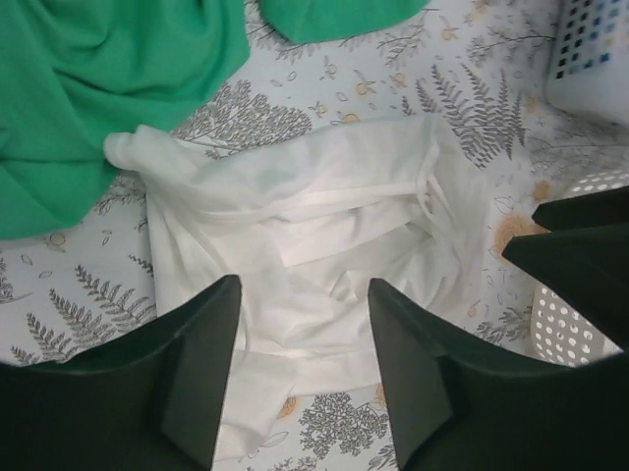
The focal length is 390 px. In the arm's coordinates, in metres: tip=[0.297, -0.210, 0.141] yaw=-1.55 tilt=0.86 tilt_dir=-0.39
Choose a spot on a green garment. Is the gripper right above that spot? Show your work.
Green garment: pixel (92, 69)
Spot straight below the gripper: (237, 252)
Gap right in the picture ≈ -0.074 m
Gap up in the picture ≈ 0.098 m
Picture right, in the arm's axes = (cos(yaw), sin(yaw)) = (cos(-1.55), sin(-1.55)) = (0.021, -1.000)
Picture up, in the arm's axes = (-sin(yaw), cos(yaw)) = (1.000, 0.021)
Move = gap right * picture right + gap up * picture up = -0.074 * (0.021, -1.000) + 0.098 * (1.000, 0.021) = (0.096, 0.076) m
Target = tip + move = (0.297, -0.210) + (0.096, 0.076) = (0.393, -0.134) m
Length of the move = sqrt(0.096^2 + 0.076^2) = 0.122 m
Lined up (within 0.02 m)? 0.122 >= 0.02, so no
